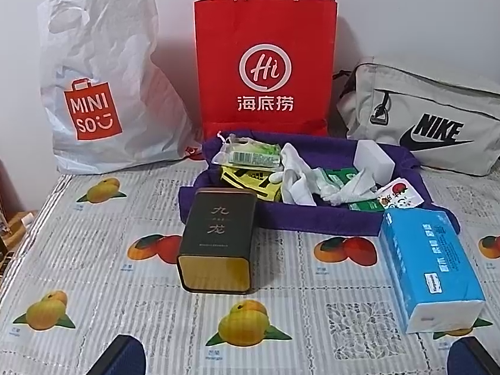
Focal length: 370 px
**Question:** If the white Miniso plastic bag seen at x=107, y=78 were laid flat and centered on top of the dark tea tin seen at x=220, y=244, would it overhang the edges?
[A] no
[B] yes
**Answer:** [B] yes

**Question:** Would the white block seen at x=371, y=158 need a longer hook than the blue tissue pack seen at x=434, y=274 to pull it in to the camera?
[A] yes
[B] no
**Answer:** [A] yes

